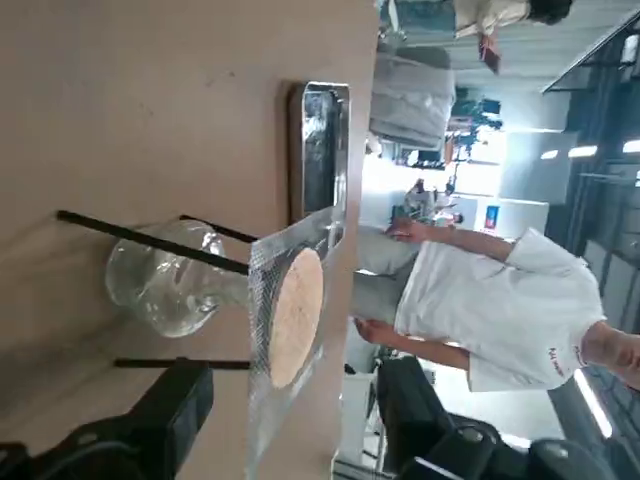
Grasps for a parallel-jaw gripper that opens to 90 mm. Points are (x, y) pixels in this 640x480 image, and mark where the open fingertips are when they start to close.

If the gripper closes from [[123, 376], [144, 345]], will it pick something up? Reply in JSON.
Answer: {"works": true}

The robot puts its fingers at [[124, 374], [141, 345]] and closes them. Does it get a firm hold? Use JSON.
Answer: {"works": true}

